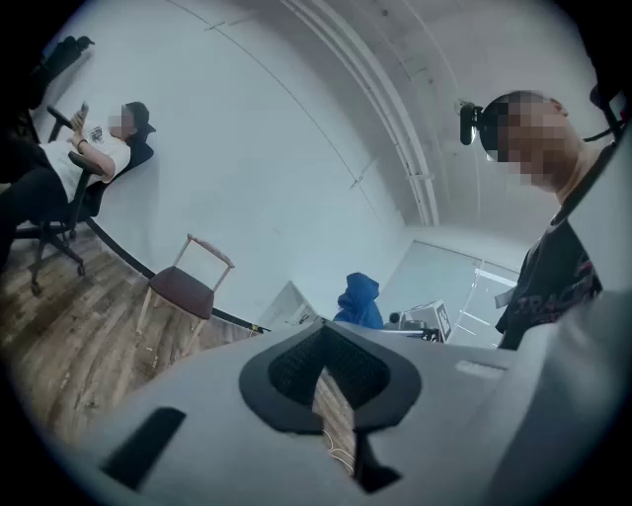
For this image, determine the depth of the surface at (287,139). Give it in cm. 121.4
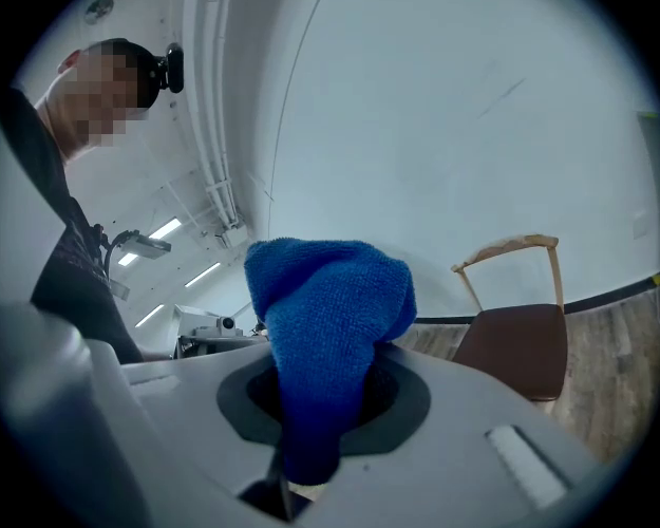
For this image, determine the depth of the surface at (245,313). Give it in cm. 452.1
